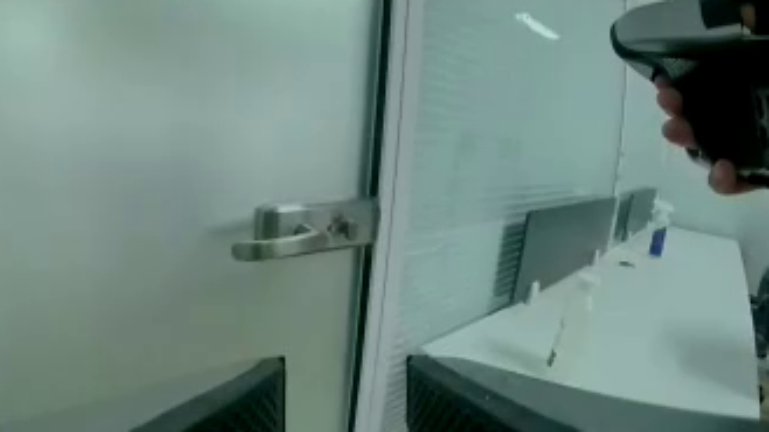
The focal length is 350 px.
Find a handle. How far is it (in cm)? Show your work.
Position in the image: (305, 227)
Opposite edges: (248, 235), (374, 219)
Apparent size = √((374 − 248)² + (235 − 219)²) = 127 px
Real size ≈ 18.3 cm
Depth = focal length × real size / apparent size = 350 × 18.3 / 127 = 50.4 cm
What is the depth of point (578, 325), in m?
0.517
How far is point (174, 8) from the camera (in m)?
0.331
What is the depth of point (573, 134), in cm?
90.9
